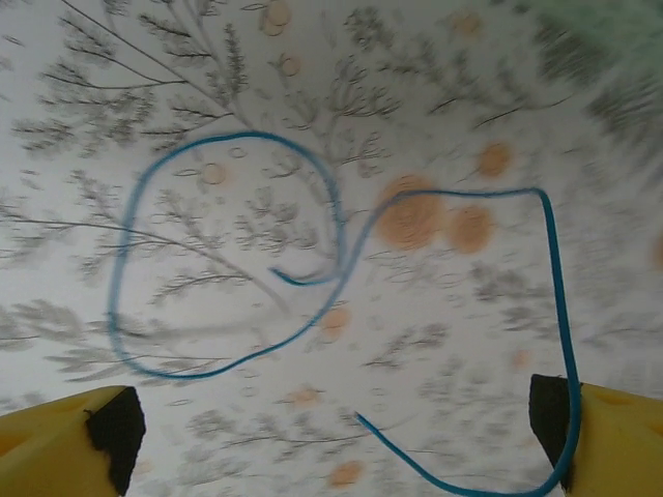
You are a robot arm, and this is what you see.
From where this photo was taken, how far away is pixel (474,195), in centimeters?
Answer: Somewhere near 21.6 cm.
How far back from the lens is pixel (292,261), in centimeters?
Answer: Around 19.3 cm.
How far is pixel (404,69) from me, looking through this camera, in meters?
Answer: 0.184 m, roughly.
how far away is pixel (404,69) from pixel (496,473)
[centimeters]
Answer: They're about 28.3 cm apart.
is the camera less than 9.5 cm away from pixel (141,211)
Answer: No
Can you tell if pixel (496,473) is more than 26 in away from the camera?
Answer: No
